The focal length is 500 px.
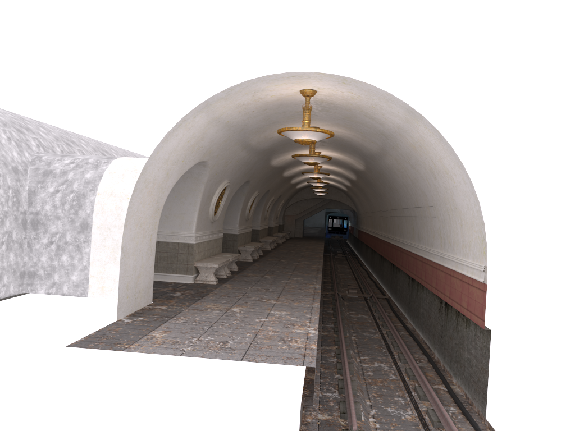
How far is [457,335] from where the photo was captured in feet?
29.9

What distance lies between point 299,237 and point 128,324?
3119cm

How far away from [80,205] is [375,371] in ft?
21.6

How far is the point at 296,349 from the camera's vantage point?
6.77 m

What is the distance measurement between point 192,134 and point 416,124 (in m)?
3.81

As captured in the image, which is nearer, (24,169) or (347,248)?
(24,169)

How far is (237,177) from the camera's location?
14.6 metres

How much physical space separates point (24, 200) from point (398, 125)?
7.22 metres

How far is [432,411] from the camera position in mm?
7312

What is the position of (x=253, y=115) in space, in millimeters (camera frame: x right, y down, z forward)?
(-678, -1990, 9944)

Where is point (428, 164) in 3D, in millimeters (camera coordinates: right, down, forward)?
(2638, -953, 9338)

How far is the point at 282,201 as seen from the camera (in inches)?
1236

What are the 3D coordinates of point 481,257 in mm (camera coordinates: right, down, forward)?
(2977, 651, 7642)

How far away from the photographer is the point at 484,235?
7.42m

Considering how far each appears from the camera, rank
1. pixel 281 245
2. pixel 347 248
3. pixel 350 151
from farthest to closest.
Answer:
pixel 347 248 > pixel 281 245 > pixel 350 151

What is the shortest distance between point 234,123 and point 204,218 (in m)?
3.70

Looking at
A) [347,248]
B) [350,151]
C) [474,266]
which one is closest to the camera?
[474,266]

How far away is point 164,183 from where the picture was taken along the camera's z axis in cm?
906

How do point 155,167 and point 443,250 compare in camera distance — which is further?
point 443,250

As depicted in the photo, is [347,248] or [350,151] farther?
[347,248]

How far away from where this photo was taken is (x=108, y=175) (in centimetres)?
987

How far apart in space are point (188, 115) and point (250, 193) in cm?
1080

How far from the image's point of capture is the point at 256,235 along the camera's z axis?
79.1 ft
